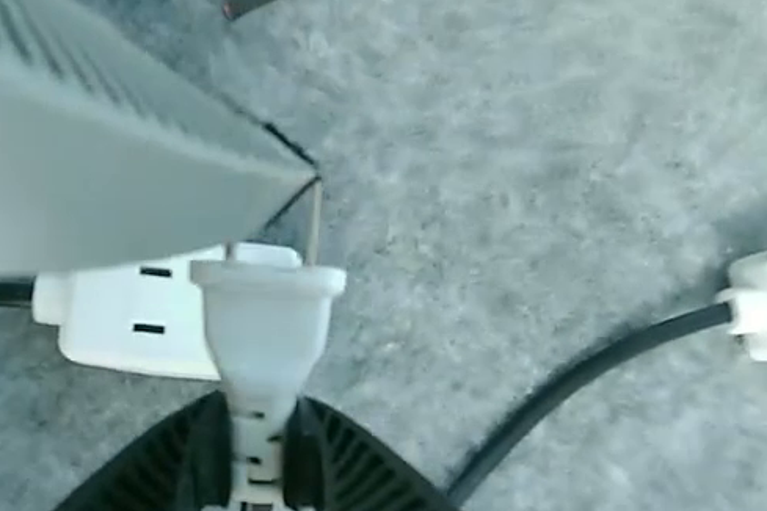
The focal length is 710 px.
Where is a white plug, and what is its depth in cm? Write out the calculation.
Location: (761, 297)
Endpoints: (759, 254), (759, 361)
Apparent size = 361 - 254 = 107 px
True size ≈ 2.7 cm
Depth = focal length · true size / apparent size = 710 · 2.7 / 107 = 17.9 cm
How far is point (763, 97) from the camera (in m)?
0.20
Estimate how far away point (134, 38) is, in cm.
17.6
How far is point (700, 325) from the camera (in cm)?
17.8
